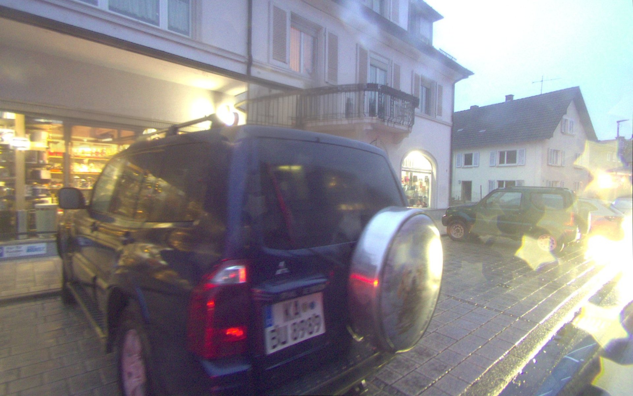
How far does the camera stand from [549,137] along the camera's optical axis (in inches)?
1007

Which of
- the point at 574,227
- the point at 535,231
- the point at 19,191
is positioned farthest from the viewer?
the point at 535,231

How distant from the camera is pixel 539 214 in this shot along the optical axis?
8.47 m

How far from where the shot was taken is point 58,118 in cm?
601

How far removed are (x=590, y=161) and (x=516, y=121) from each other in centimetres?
796

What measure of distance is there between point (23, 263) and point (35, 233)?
0.77m

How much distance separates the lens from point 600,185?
30.9m

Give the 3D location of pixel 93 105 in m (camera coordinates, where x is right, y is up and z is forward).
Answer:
(-4.20, 1.65, 6.29)

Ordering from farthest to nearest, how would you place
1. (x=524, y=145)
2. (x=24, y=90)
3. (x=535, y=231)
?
1. (x=524, y=145)
2. (x=535, y=231)
3. (x=24, y=90)

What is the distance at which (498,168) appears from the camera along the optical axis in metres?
28.4

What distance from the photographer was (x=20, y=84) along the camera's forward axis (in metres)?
5.58

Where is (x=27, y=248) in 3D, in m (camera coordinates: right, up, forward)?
(-4.91, -0.90, 5.64)

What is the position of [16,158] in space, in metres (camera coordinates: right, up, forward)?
(-5.37, 0.63, 5.94)

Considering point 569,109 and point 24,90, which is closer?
point 24,90

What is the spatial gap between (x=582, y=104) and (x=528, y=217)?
27.2 meters

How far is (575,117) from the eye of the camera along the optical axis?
27.7 metres

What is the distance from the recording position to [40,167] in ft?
23.8

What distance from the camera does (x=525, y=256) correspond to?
7.76 m

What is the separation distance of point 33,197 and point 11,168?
611 mm

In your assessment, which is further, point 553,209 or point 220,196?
point 553,209

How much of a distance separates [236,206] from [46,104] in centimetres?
577

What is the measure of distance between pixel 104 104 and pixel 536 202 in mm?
10482
